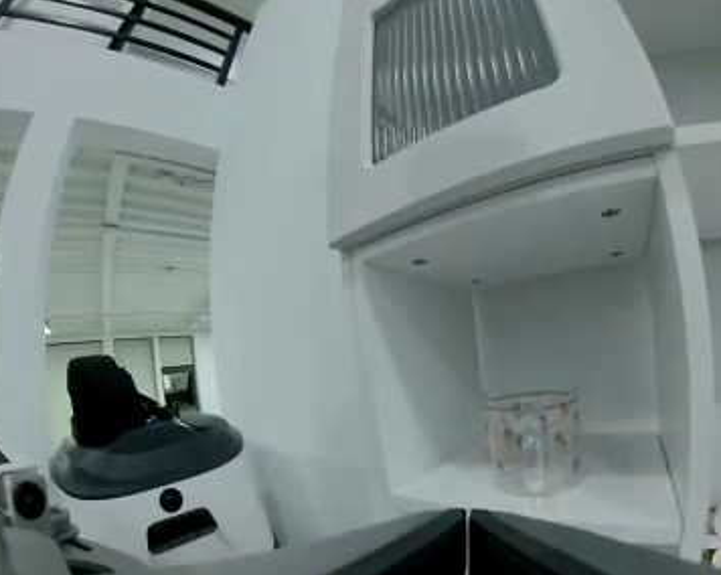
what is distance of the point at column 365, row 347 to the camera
It's roughly 299 millimeters from the lens.
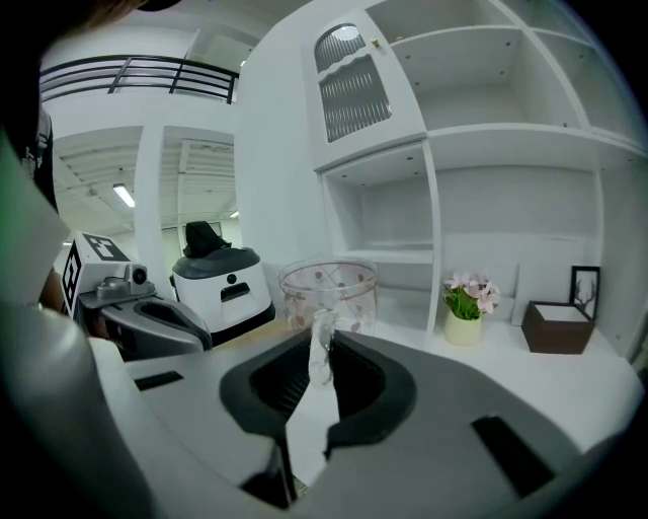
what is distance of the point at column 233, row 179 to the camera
It's roughly 2883 millimeters from the lens.
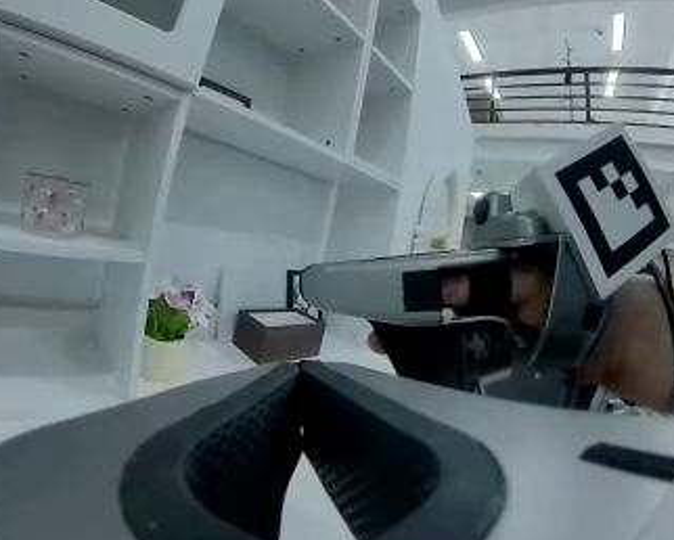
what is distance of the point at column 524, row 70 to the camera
It's roughly 3947 millimeters from the lens.
